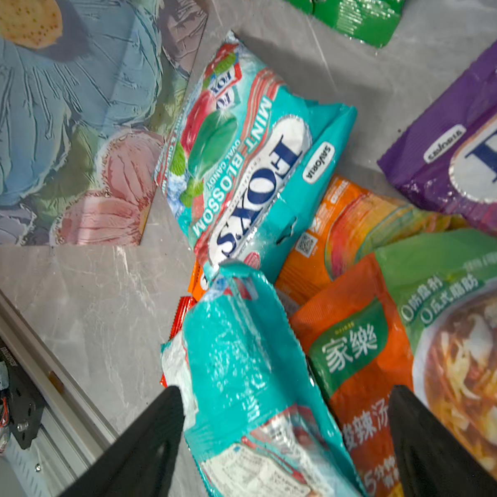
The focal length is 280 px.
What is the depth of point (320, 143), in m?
0.160
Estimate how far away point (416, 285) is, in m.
0.137
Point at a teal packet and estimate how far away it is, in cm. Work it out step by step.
Pixel: (254, 145)
Opposite edges: (194, 252), (290, 92)
Size in the image = √((290 − 194)² + (252 − 92)²) = 187 px
Physical size ≈ 11.4 cm
Depth = focal length × physical size ÷ size in the image = 280 × 11.4 ÷ 187 = 17.1 cm
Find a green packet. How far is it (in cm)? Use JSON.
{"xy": [367, 19], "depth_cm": 17.6}
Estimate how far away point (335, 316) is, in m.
0.141
